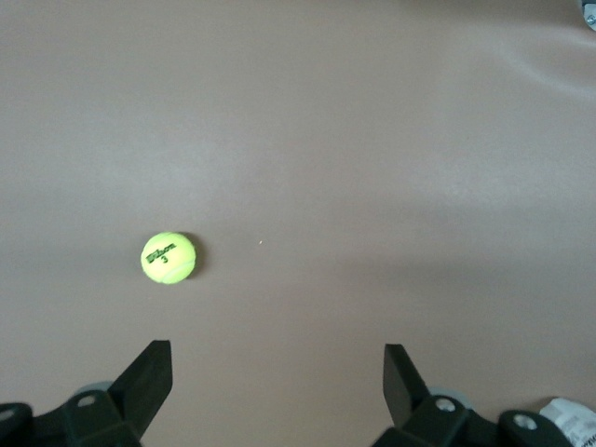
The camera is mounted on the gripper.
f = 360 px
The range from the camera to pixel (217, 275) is 520 millimetres.
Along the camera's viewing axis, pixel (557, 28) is 480 millimetres out.
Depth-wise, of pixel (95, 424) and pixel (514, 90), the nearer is pixel (95, 424).
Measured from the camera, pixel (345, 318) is 524 millimetres away.
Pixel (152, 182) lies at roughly 508 millimetres from the camera.
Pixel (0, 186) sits 511 millimetres from the camera.
